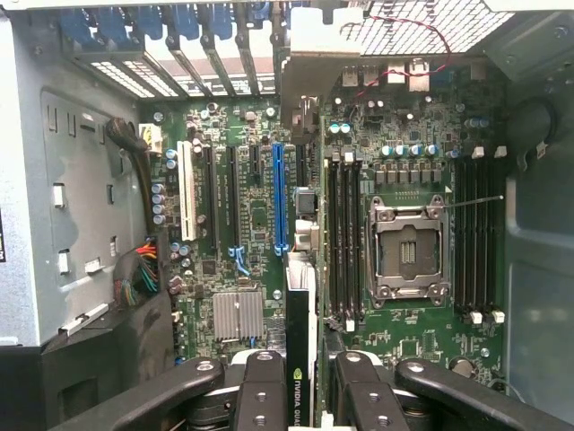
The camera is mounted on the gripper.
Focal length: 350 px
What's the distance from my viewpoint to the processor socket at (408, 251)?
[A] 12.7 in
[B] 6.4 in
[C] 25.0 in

[A] 12.7 in

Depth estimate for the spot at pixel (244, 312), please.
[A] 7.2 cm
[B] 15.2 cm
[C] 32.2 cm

[C] 32.2 cm

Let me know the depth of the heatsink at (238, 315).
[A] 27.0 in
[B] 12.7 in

[B] 12.7 in

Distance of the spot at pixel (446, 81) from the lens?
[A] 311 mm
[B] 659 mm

[A] 311 mm

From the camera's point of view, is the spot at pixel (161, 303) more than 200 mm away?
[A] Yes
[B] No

[A] Yes

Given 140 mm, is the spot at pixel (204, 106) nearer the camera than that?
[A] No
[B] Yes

[A] No

